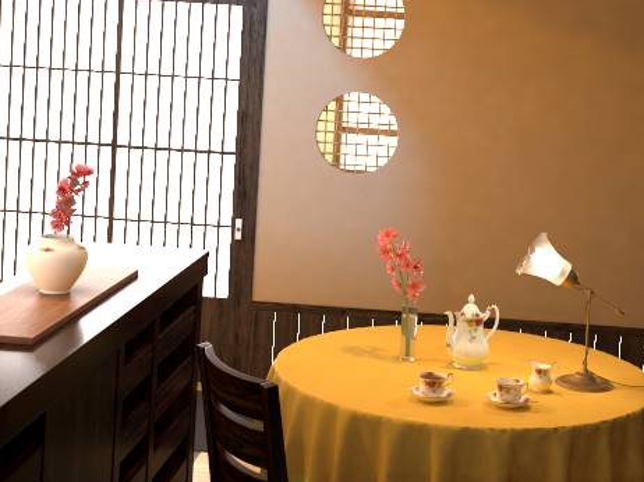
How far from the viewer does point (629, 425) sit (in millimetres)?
3874

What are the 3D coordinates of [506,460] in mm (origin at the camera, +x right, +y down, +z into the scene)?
(541, 636, 3674)

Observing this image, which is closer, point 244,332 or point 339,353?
point 339,353

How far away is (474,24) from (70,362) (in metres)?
3.49

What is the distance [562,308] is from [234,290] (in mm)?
1678

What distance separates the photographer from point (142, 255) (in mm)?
4634

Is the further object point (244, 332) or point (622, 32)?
point (244, 332)

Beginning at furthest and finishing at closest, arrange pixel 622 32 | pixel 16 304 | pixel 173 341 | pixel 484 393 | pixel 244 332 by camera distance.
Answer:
pixel 244 332 → pixel 622 32 → pixel 173 341 → pixel 484 393 → pixel 16 304

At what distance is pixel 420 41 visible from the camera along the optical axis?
20.2 feet

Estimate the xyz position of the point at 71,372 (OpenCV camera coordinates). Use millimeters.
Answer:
(-633, 329, 3249)

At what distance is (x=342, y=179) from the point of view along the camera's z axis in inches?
249

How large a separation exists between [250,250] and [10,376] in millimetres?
3453

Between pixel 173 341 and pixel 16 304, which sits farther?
pixel 173 341

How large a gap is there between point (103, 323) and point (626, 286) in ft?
11.2

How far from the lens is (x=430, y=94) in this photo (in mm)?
6198

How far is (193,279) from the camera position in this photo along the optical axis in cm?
457

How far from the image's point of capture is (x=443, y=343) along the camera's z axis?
15.4 ft

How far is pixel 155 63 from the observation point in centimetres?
826

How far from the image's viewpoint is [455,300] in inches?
250

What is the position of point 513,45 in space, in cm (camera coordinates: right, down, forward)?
(96, -98, 611)

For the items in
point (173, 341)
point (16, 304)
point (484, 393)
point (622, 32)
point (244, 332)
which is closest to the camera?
point (16, 304)

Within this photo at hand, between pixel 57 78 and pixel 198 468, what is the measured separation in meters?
4.01

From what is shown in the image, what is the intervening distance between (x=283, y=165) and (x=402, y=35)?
0.90 metres
